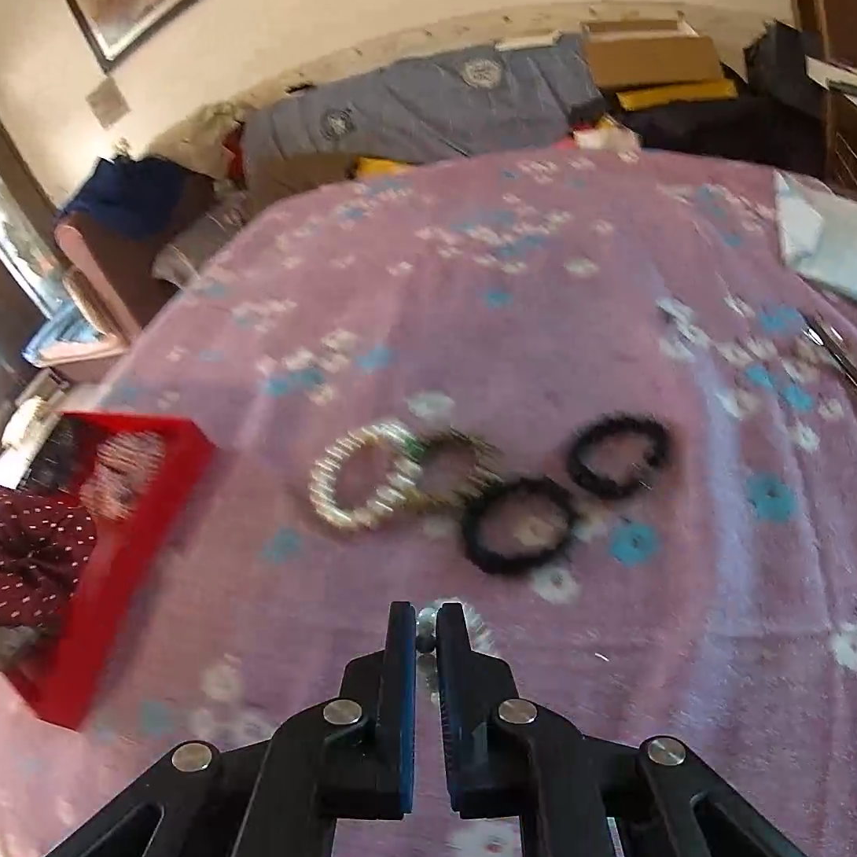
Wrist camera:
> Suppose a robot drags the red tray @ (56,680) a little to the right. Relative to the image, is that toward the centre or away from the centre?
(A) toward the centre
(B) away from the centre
A
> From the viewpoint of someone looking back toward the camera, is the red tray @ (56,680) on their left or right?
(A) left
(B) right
B
